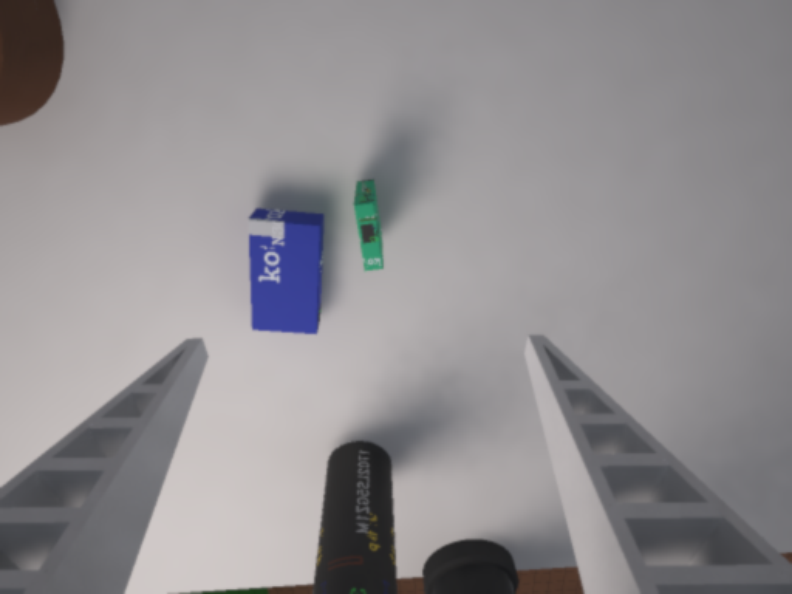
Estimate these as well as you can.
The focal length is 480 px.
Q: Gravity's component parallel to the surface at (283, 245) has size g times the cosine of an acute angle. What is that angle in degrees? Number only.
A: 90
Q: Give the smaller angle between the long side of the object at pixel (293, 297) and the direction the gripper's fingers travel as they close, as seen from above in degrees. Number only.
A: 83
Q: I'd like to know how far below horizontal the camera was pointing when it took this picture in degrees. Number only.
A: 64
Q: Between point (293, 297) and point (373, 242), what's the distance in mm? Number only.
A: 76
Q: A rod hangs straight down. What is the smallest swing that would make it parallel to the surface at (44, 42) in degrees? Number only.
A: 0
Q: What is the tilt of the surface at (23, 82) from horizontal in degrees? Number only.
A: 90
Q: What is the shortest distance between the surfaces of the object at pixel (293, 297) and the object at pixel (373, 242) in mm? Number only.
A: 23
